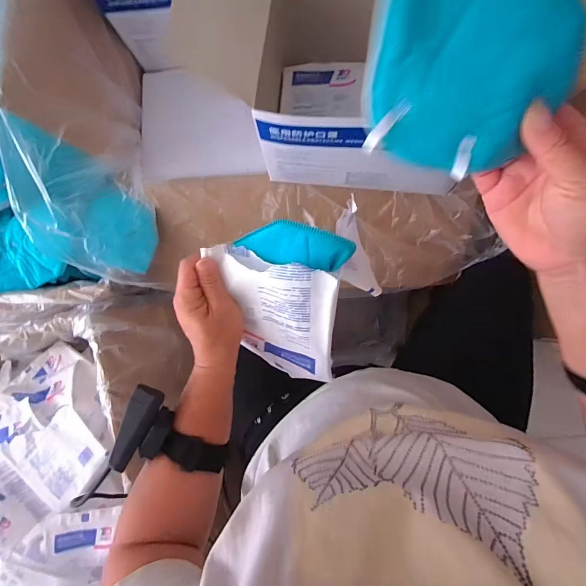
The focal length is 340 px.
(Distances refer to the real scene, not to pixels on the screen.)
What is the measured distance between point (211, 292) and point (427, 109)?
223mm

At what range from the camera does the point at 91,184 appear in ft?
1.459

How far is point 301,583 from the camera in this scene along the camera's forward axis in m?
0.200

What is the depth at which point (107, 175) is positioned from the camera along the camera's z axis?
46.2 cm

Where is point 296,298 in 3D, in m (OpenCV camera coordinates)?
(0.002, 0.004, 0.304)

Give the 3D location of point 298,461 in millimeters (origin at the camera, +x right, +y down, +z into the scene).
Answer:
(3, 130, 276)

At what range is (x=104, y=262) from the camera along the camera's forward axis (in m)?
0.475

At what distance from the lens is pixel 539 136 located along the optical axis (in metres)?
0.202

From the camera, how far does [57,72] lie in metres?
0.376

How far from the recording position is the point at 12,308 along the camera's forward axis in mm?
530

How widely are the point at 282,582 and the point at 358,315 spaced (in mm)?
829

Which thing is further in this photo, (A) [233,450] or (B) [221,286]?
(A) [233,450]

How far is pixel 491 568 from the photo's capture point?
20.6 centimetres

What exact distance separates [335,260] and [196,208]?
1.066 ft

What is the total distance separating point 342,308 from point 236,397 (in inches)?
21.64

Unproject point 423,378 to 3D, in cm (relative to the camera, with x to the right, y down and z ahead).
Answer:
(17.0, 11.0, 47.1)

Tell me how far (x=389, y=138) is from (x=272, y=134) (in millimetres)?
205

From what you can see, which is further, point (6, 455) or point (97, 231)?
point (6, 455)

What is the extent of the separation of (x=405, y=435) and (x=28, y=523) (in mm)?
584

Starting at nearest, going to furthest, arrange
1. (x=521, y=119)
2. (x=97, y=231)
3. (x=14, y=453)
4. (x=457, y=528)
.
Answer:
(x=521, y=119) → (x=457, y=528) → (x=97, y=231) → (x=14, y=453)

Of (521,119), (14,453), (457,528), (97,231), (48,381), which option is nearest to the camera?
(521,119)

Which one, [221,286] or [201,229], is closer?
[221,286]

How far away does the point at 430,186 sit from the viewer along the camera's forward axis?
507mm
